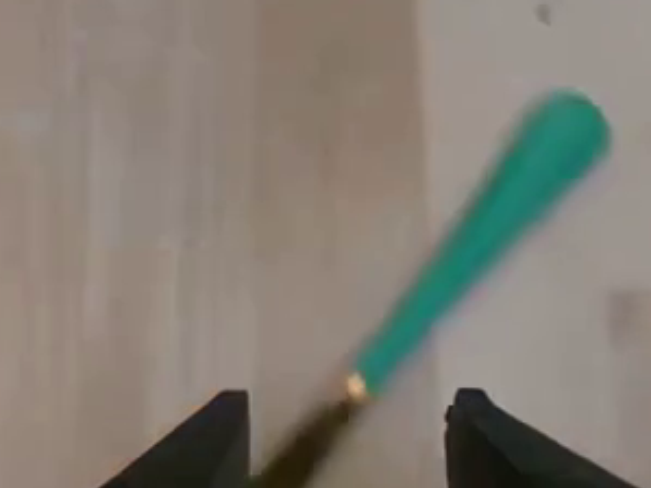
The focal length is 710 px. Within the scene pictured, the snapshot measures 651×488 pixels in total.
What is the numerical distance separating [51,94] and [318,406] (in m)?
0.112

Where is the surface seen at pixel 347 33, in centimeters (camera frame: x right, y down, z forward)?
(0.6, -6.0, 20.8)

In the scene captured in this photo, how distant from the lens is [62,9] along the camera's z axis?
19.9cm

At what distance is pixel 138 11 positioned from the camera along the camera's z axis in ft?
0.659

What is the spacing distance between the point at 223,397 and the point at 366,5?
0.147m

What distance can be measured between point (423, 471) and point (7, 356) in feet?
0.361

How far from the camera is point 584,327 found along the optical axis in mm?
188

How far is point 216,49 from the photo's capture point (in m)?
0.204

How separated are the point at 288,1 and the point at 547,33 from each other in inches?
2.98

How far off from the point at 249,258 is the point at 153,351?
3.5 cm

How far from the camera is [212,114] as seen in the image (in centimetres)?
19.9

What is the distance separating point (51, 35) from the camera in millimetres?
197

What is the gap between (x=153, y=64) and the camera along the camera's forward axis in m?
0.199

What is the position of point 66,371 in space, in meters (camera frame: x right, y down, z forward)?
(-0.066, 0.033, 0.173)

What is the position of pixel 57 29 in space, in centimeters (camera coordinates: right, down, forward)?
(-7.6, -6.0, 19.8)

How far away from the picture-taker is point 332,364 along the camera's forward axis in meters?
0.181

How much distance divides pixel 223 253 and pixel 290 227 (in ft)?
0.064

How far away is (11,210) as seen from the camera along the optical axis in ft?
0.600
